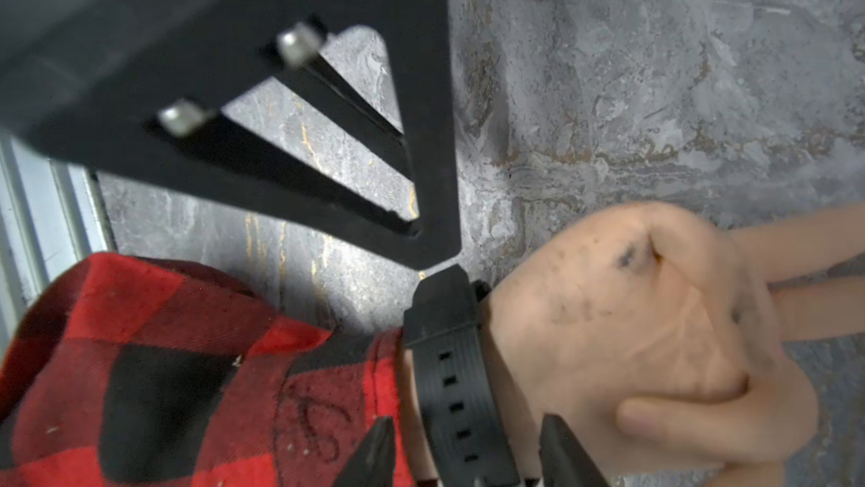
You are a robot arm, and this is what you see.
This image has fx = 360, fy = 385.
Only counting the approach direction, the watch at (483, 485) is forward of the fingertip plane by 0.006 metres.
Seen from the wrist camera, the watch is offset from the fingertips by 0.004 metres to the right.
